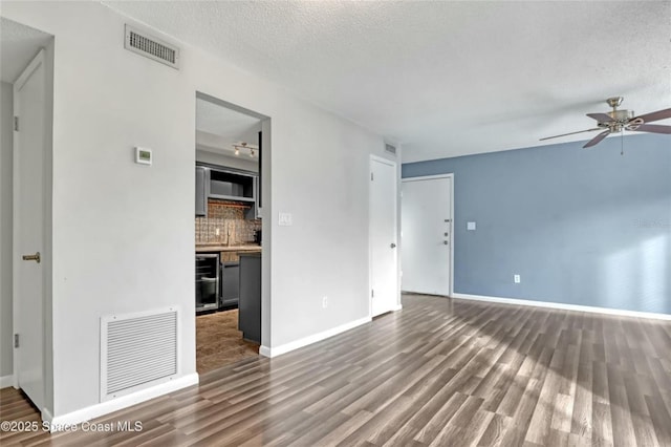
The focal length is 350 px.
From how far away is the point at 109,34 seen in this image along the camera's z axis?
2.16 m

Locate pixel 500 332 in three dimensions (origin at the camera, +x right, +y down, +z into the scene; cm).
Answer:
(188, 124, 400)

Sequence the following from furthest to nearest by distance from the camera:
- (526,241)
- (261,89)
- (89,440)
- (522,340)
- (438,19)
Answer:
(526,241)
(522,340)
(261,89)
(438,19)
(89,440)

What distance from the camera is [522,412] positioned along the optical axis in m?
2.17

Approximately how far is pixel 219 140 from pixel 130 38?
9.05 ft

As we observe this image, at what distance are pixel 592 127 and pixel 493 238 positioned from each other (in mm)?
2096

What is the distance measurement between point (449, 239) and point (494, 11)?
4.50 metres

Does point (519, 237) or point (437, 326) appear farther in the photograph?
point (519, 237)

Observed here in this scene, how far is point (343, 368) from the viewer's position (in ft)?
9.53

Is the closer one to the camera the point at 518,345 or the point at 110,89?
the point at 110,89

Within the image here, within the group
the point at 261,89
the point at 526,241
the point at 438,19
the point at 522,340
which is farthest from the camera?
the point at 526,241

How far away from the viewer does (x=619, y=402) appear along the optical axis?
2316 mm

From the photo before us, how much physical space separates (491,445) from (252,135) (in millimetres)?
3585

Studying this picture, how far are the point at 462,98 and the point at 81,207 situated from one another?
335 centimetres

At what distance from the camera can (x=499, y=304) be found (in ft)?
18.2

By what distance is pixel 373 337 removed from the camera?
3.81 metres

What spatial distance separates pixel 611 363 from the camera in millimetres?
3029

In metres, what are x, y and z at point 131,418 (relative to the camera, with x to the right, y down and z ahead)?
(-1.22, 1.16, 2.10)

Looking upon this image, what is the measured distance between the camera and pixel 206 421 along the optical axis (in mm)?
2062

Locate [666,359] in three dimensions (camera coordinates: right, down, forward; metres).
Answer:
(2.95, 1.21, 3.13)

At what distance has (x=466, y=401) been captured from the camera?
91.4 inches

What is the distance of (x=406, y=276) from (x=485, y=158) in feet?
8.24
